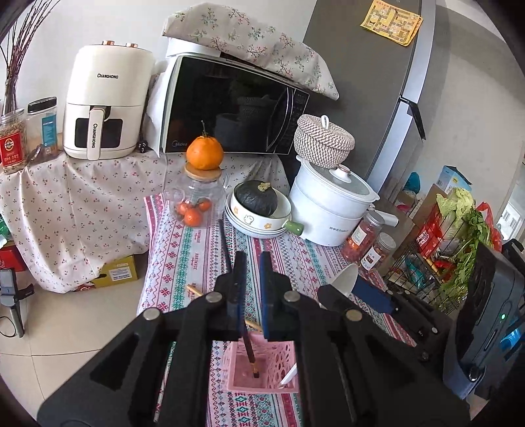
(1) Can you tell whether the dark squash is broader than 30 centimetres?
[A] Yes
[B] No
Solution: B
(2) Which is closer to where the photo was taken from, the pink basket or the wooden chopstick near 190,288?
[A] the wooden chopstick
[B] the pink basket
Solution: B
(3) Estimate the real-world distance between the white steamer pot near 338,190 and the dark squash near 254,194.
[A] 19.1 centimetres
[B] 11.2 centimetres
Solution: A
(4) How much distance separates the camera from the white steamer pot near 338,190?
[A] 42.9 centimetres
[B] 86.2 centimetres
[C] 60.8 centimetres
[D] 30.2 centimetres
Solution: A
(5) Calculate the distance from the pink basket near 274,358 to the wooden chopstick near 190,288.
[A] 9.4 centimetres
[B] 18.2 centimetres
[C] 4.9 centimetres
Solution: B
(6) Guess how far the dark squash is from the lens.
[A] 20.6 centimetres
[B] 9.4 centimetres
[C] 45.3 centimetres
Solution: C
